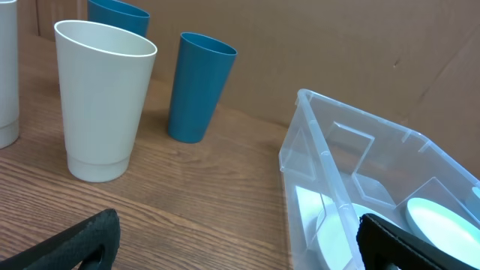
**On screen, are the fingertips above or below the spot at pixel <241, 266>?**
above

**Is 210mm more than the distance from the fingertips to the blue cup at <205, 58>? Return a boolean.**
false

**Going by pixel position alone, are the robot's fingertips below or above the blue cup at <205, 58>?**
below

